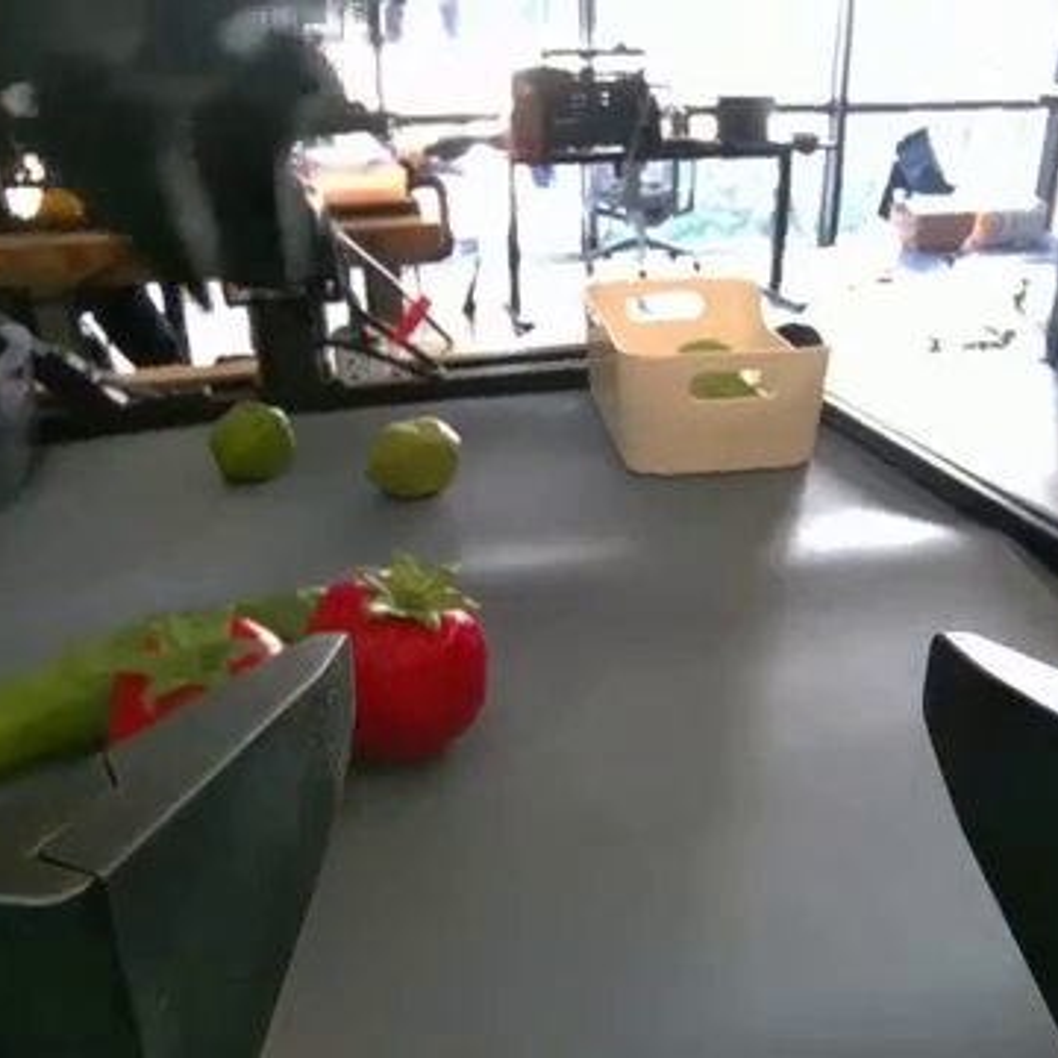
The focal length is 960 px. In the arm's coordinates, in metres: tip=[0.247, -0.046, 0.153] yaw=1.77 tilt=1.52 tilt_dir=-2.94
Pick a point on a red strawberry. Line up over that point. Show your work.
Red strawberry: pixel (398, 606)
Going straight down, the gripper lands: below the image
Offset right in the image ~ -0.070 m
Offset up in the image ~ 0.189 m
Image right, in the arm's axes = (cos(yaw), sin(yaw)) = (cos(1.77), sin(1.77)) = (-0.198, 0.980)
Image up, in the arm's axes = (-sin(yaw), cos(yaw)) = (-0.980, -0.198)
Move = offset right * image right + offset up * image up = -0.070 * (-0.198, 0.980) + 0.189 * (-0.980, -0.198) = (-0.171, -0.106) m
Goal = tip + move = (0.247, -0.046) + (-0.171, -0.106) = (0.076, -0.152) m
Length of the move = sqrt((-0.171)**2 + (-0.106)**2) = 0.201 m
Lined up to begin with (within 0.02 m)? 0.201 >= 0.02, so no
